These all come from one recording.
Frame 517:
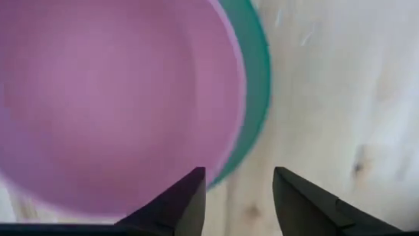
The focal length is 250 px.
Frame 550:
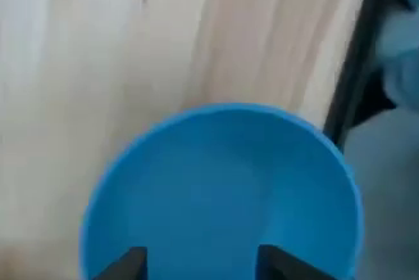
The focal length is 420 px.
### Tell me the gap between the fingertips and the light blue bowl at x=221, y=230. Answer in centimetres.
roughly 17.5cm

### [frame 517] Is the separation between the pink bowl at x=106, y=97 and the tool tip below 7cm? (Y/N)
N

